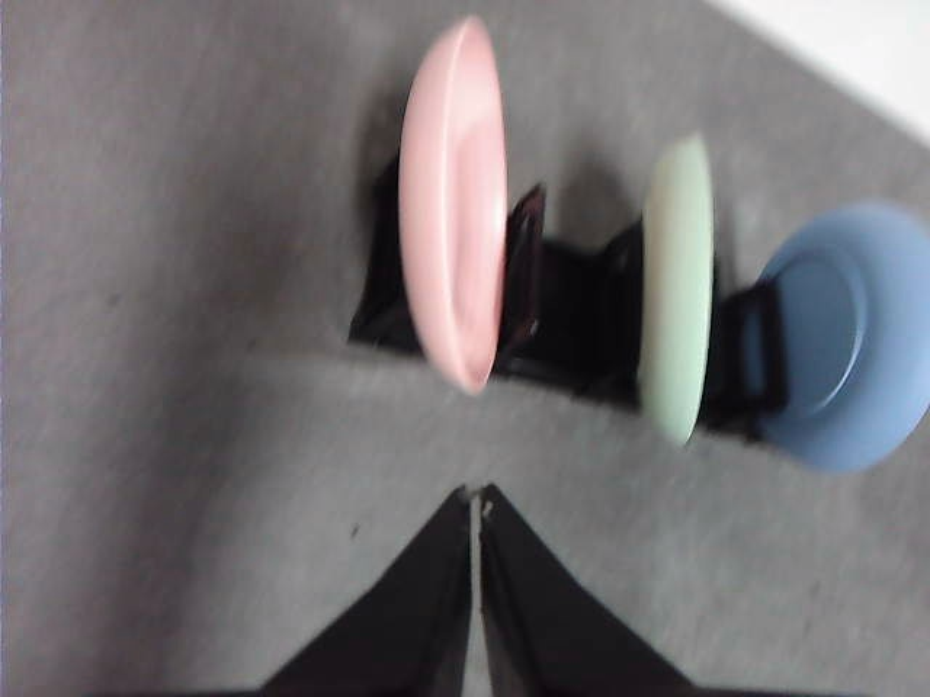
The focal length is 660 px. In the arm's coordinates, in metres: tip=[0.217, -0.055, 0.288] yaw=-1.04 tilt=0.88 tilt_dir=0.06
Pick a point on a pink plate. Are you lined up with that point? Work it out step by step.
Pink plate: pixel (472, 195)
Going straight down, the gripper lands at: (228, 586)
Gap right in the image ~ 0.096 m
Gap up in the image ~ 0.221 m
Image right, in the arm's axes = (cos(yaw), sin(yaw)) = (cos(-1.04), sin(-1.04)) = (0.506, -0.862)
Image up, in the arm's axes = (-sin(yaw), cos(yaw)) = (0.862, 0.506)
Move = gap right * image right + gap up * image up = 0.096 * (0.506, -0.862) + 0.221 * (0.862, 0.506) = (0.239, 0.029) m
New position = tip + move = (0.217, -0.055) + (0.239, 0.029) = (0.456, -0.026) m
Distance to move = sqrt(0.239**2 + 0.029**2) = 0.241 m
Lined up (within 0.02 m)? 0.241 >= 0.02, so no
